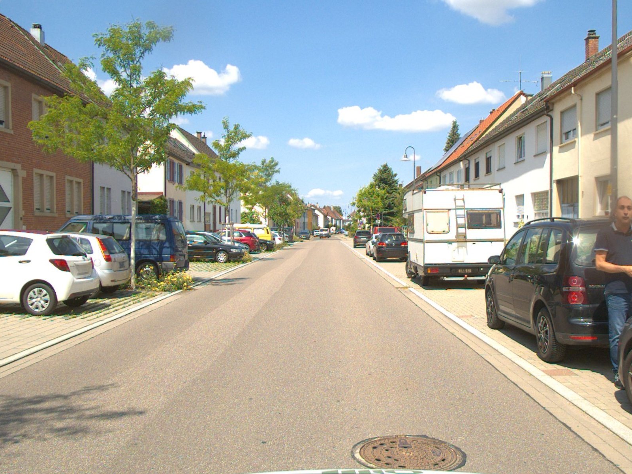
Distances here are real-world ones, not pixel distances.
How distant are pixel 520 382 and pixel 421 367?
1.19 m

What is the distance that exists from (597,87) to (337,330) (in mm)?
16857

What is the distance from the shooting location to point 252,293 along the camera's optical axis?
53.0 feet

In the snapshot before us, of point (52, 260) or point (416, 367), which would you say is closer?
point (416, 367)

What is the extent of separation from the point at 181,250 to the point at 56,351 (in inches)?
419

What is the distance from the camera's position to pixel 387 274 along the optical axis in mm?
23152

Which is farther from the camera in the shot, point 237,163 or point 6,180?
point 237,163

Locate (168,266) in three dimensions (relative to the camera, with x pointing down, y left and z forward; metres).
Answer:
(0.82, 4.35, 18.92)

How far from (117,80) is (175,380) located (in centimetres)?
1223

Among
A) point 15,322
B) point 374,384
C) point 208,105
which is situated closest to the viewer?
point 374,384

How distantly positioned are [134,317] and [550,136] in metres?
21.2

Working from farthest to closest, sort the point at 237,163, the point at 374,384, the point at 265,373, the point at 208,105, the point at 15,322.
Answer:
the point at 237,163, the point at 208,105, the point at 15,322, the point at 265,373, the point at 374,384

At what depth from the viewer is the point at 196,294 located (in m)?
16.3

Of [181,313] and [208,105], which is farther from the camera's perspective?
[208,105]

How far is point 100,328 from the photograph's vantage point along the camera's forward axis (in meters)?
10.8

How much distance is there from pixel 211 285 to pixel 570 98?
15.8 m

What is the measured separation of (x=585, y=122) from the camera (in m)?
23.4

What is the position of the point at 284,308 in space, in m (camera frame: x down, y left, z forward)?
(1.38, 0.63, 12.89)

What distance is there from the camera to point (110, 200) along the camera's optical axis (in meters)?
35.7

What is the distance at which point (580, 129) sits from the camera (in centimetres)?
2360

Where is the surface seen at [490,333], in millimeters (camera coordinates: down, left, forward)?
(1401, -2663, 9660)

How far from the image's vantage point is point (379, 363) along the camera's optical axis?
7.45 m

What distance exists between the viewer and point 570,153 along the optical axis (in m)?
24.9
